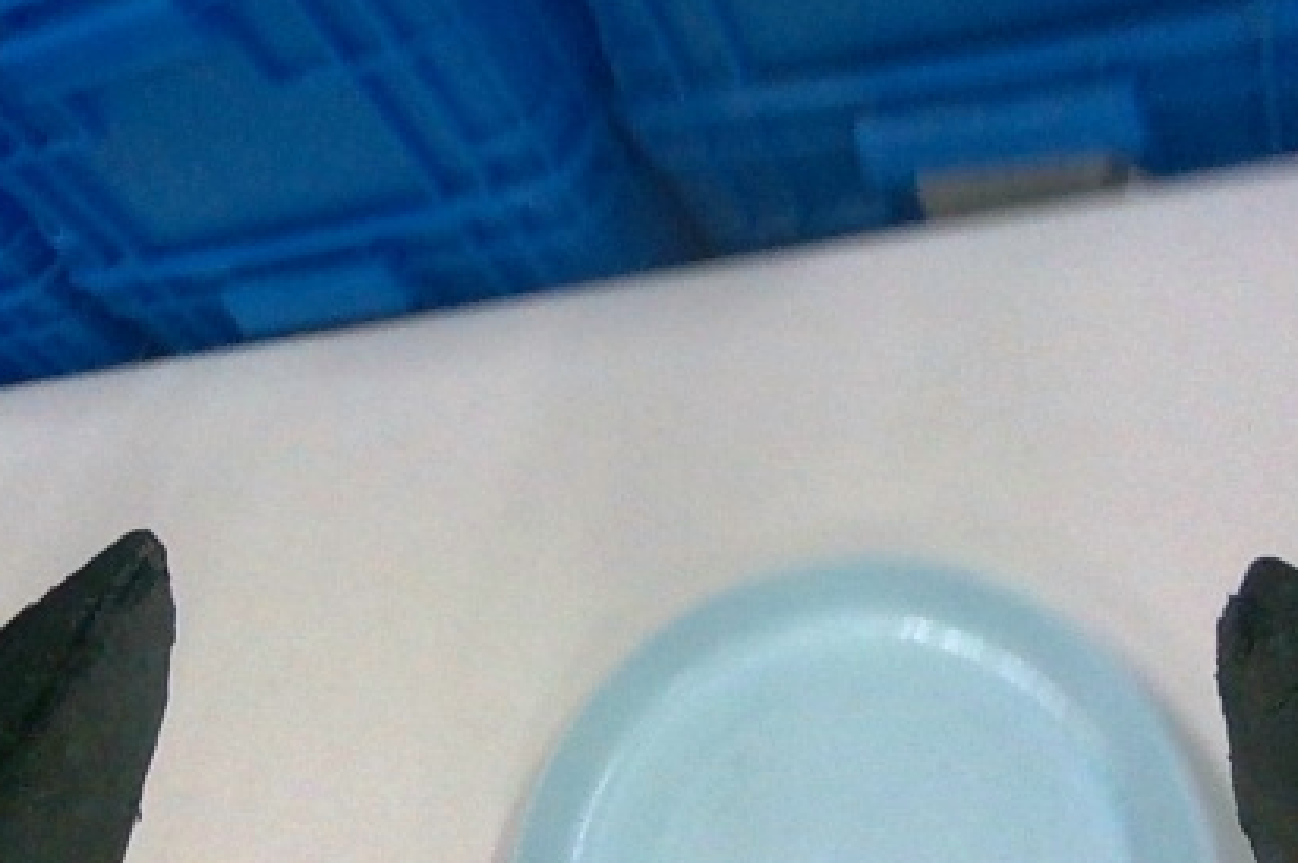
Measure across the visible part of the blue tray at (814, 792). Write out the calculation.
Physical span ≈ 19.2 cm
Edges: (534, 792), (1201, 792)
Apparent span = 1201 - 534 = 667 px
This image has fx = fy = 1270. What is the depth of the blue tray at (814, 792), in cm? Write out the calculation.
Depth = focal length * physical span / apparent span = 1270 * 19.2 / 667 = 36.6 cm
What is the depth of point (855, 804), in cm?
35.5
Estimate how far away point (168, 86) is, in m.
0.545
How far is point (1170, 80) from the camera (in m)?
0.461
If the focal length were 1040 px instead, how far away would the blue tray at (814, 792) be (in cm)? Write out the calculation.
Depth = focal length * physical span / apparent span = 1040 * 19.2 / 667 = 29.9 cm
